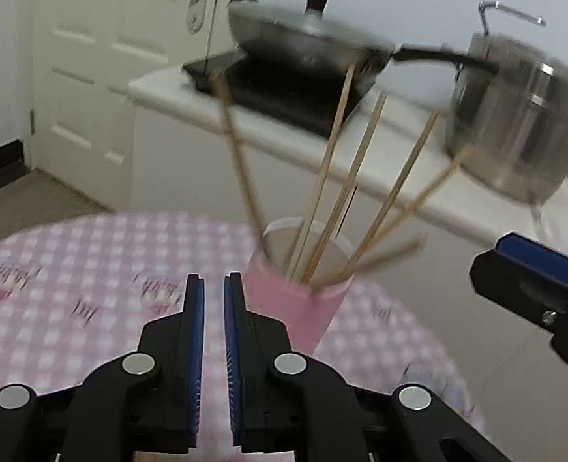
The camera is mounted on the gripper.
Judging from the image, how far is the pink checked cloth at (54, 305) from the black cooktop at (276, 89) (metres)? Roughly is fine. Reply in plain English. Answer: The segment joining the pink checked cloth at (54, 305) and the black cooktop at (276, 89) has a length of 0.46 metres.
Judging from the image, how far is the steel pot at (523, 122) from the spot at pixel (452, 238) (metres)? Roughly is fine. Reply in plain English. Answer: The segment joining the steel pot at (523, 122) and the spot at pixel (452, 238) has a length of 0.23 metres.
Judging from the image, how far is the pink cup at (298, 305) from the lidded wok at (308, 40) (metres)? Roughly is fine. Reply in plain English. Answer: The segment joining the pink cup at (298, 305) and the lidded wok at (308, 40) has a length of 0.44 metres.
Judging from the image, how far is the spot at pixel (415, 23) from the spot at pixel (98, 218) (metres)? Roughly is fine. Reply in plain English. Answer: The segment joining the spot at pixel (415, 23) and the spot at pixel (98, 218) has a length of 0.80 metres.
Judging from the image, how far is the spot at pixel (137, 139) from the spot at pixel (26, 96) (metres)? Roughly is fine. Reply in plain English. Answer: The segment joining the spot at pixel (137, 139) and the spot at pixel (26, 96) has a length of 1.17 metres.
